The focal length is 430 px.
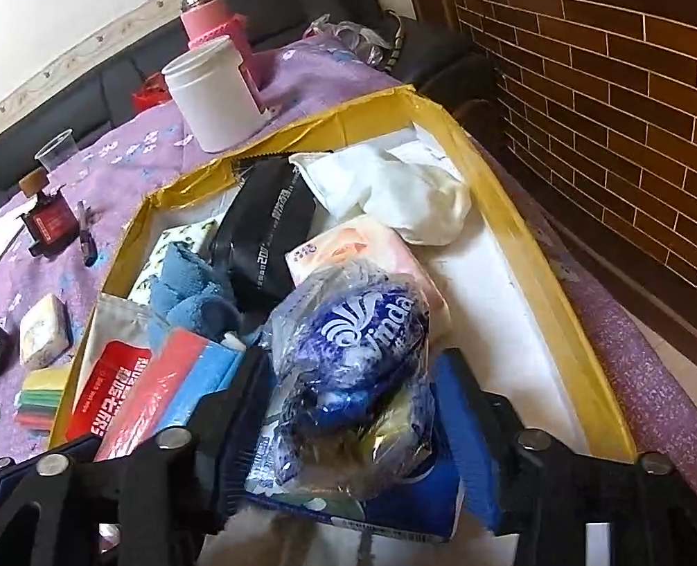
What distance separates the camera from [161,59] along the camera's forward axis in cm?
128.3

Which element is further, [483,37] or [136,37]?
[136,37]

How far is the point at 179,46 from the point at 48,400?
1.475 m

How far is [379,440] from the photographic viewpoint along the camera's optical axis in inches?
4.39

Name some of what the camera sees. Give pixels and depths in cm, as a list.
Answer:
- box [537,266]: 14.7 cm
- wooden cabinet [634,100]: 60.6 cm

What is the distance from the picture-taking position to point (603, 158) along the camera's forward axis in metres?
0.784

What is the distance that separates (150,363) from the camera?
0.498 ft

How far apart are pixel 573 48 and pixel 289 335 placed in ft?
2.863

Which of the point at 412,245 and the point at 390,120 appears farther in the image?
the point at 390,120

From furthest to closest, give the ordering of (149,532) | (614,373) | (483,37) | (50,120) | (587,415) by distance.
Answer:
(50,120)
(483,37)
(614,373)
(587,415)
(149,532)

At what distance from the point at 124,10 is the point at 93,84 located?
1.162 feet

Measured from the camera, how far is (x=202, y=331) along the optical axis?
0.567 ft

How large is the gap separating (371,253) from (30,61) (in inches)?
77.96

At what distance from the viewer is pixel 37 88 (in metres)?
1.349

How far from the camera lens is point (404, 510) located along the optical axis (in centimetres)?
11.8

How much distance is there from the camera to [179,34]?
4.228ft

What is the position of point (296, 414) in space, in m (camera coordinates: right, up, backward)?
(-0.015, -0.037, -0.116)

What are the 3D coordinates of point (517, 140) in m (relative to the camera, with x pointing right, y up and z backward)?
(0.483, 0.399, -1.095)
